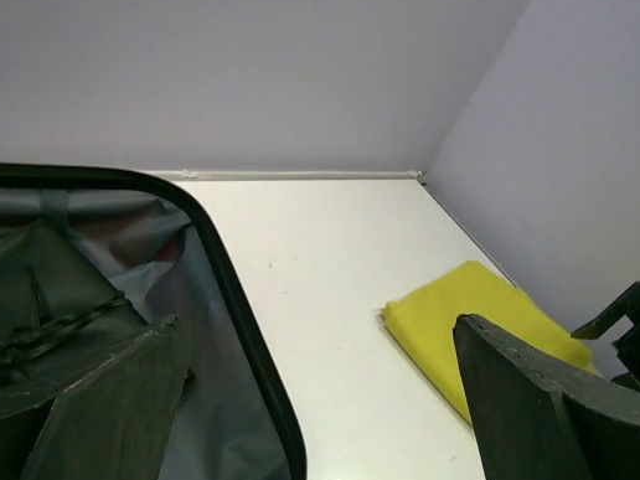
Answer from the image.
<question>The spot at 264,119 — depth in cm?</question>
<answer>79.0 centimetres</answer>
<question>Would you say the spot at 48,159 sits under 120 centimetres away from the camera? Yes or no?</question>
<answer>yes</answer>
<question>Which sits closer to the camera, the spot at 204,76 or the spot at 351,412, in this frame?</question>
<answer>the spot at 351,412</answer>
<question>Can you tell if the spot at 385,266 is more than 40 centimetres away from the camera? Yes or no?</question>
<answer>yes</answer>
